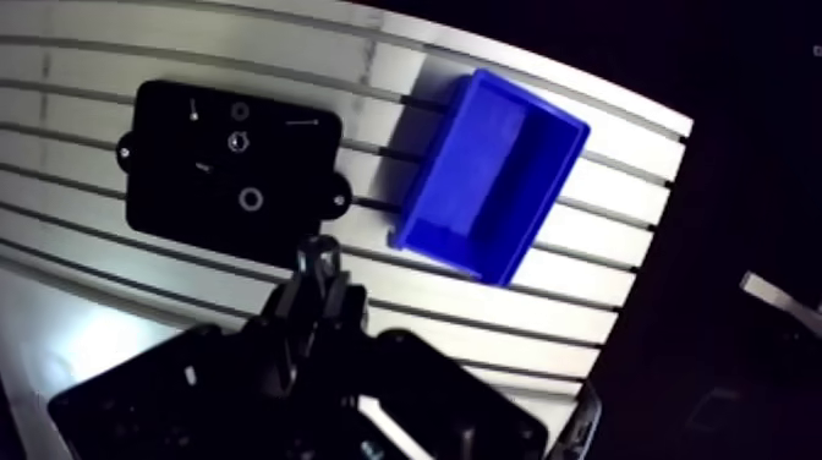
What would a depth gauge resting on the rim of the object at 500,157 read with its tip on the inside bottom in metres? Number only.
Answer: 0.072
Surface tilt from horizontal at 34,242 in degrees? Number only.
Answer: 0
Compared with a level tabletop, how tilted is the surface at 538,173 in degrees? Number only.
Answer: 81
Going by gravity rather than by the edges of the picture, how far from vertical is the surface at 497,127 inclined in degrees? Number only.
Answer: 88
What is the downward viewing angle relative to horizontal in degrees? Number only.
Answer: 70
